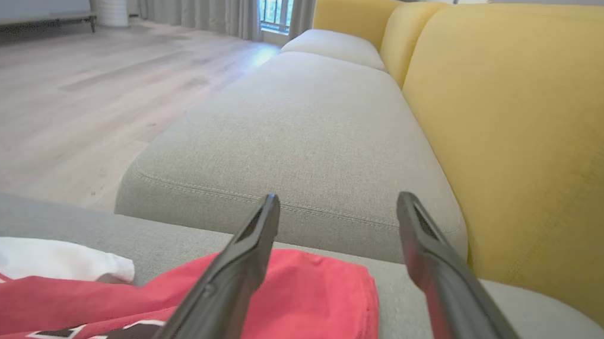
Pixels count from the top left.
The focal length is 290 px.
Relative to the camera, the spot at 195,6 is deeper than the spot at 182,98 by 170.0 cm.
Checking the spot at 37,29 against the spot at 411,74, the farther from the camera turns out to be the spot at 37,29.
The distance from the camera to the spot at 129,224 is 31.2 cm.
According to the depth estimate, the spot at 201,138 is 49.7 cm from the camera.
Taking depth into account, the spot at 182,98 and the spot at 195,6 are 224.8 cm apart.
